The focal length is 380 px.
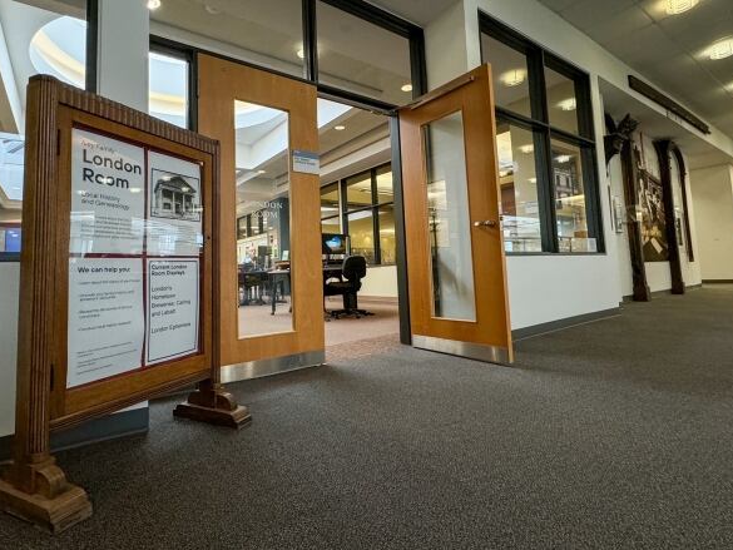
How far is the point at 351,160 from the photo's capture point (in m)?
8.62

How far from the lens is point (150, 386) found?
1.53 metres

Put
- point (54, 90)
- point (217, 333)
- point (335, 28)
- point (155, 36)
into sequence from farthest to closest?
point (335, 28) → point (155, 36) → point (217, 333) → point (54, 90)

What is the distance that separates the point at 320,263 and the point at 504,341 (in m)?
1.51

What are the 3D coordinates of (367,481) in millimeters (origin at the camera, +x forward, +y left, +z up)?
(1272, 1, -700)

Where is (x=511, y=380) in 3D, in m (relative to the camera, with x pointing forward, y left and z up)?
(2.50, -0.92, -0.68)

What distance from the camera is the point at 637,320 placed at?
4827mm

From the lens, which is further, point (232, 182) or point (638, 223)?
point (638, 223)

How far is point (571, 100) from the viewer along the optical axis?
220 inches

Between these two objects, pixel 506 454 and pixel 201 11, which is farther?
pixel 201 11

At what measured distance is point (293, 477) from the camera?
1.29m

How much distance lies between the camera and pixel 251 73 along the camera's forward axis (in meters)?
2.70

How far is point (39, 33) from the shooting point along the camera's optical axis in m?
3.30

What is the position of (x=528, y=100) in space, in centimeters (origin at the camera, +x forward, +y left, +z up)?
(470, -193, 210)

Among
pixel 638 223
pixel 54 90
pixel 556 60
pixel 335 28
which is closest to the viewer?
pixel 54 90

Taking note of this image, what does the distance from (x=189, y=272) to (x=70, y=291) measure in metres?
0.52

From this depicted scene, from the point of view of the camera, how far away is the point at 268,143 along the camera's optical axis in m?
3.36

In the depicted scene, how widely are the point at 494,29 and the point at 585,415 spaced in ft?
13.3

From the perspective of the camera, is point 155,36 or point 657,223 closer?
point 155,36

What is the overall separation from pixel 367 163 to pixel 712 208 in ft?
31.7

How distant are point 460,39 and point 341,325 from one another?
3684 millimetres

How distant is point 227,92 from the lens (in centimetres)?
257

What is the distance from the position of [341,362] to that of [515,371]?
1285mm
